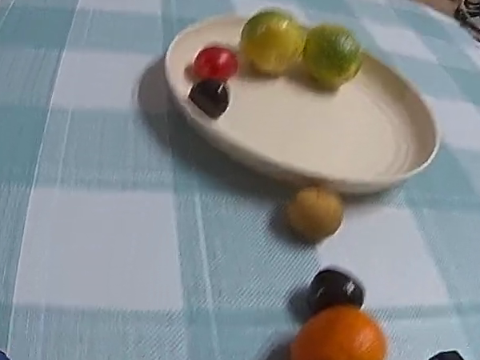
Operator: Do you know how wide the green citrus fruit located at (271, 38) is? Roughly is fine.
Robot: 5 cm.
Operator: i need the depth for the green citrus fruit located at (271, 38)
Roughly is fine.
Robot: 38 cm.
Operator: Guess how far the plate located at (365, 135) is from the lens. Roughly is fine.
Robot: 38 cm.
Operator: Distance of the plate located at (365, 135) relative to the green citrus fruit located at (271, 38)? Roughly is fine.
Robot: 11 cm.
